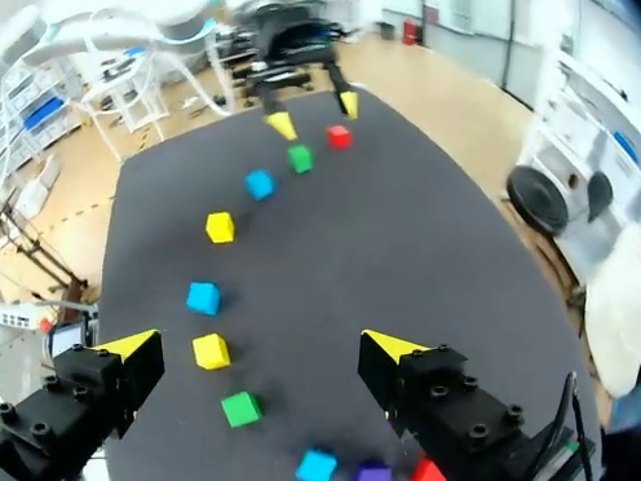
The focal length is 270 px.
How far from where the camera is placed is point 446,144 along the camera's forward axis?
1774mm

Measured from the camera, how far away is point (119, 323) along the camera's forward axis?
0.304 m

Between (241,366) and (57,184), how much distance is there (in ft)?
10.440

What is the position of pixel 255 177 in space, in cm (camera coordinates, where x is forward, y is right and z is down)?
(42.2, -10.3, -10.1)

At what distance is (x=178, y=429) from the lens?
0.228 meters

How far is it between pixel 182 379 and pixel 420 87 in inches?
116.37

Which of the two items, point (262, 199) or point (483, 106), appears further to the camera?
point (483, 106)

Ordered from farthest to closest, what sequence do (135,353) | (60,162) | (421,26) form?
(421,26) → (60,162) → (135,353)

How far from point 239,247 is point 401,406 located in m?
0.342

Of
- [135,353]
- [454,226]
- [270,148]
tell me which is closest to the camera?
[135,353]

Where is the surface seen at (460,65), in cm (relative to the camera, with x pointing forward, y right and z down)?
(287.6, 210.0, -237.5)

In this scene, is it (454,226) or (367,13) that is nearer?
(454,226)

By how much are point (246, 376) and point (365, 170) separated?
375 millimetres

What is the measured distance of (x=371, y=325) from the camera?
311 mm

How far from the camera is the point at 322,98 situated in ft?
2.084

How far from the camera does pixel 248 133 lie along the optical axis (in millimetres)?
555

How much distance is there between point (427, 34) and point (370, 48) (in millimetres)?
1164

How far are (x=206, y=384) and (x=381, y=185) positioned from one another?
1.282 ft

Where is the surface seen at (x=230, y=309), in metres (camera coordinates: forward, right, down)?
(0.324, -0.111, 0.088)

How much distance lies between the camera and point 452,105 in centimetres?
213.5

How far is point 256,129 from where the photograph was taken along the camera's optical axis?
562 mm

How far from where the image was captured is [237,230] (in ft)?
1.308
